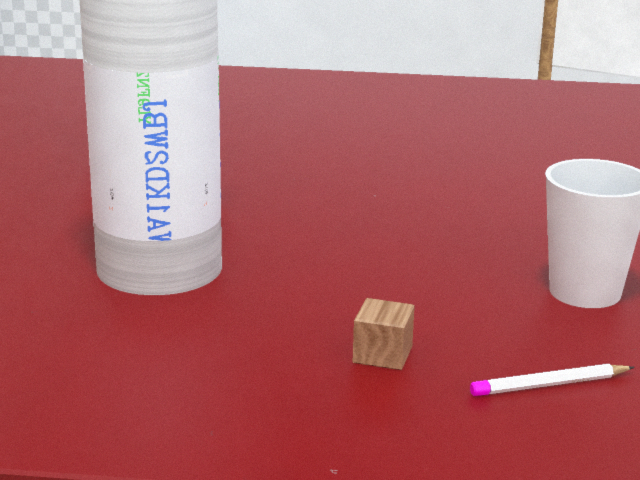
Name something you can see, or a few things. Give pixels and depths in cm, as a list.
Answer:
- pencil (546,379): 72.6 cm

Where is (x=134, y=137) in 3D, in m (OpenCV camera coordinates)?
(-0.118, -0.065, 0.784)

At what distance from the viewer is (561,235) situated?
0.809m

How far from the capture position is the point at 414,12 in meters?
3.759

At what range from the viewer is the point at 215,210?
836 mm

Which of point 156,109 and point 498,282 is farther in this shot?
point 498,282

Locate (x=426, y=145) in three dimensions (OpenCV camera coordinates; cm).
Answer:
(9.6, -8.5, 111.2)

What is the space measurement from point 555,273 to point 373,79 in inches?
20.30

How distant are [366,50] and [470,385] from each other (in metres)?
3.229

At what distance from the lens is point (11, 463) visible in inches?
25.54

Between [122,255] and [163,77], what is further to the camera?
[122,255]

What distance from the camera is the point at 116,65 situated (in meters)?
0.768

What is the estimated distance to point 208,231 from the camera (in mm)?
833

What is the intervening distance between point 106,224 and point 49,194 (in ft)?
0.611

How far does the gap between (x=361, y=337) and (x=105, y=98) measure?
223 millimetres

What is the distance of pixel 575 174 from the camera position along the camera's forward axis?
84.1 cm

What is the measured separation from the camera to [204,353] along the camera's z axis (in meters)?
0.759
